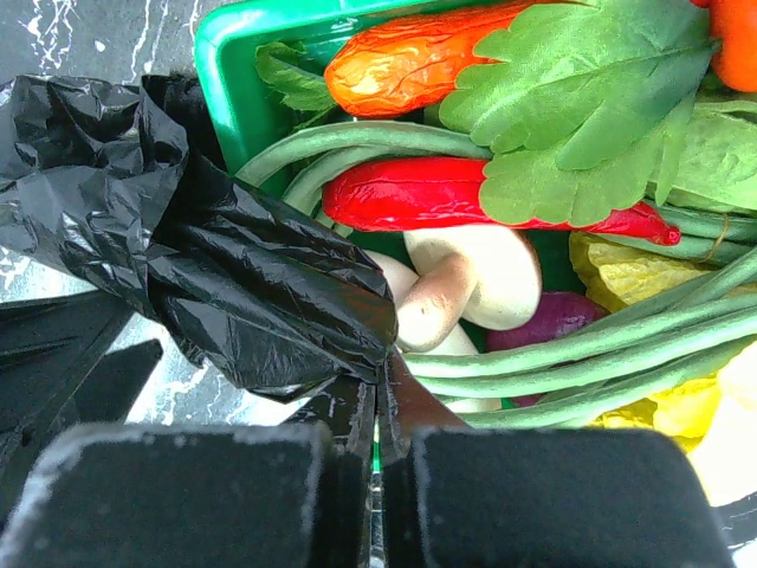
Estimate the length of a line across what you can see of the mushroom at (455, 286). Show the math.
True size ~ 6.0 cm
Edge pixels: (408, 291), (540, 279)
Size in the image = sqrt((540 - 408)**2 + (291 - 279)**2) = 133 px
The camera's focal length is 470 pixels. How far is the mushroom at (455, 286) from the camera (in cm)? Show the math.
Depth = focal length * true size / size in the image = 470 * 6.0 / 133 = 21.2 cm
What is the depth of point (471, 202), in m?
0.187
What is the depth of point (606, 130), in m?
0.163
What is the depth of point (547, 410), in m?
0.199
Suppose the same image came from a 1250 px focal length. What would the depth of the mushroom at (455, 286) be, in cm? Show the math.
Depth = focal length * true size / size in the image = 1250 * 6.0 / 133 = 56.4 cm
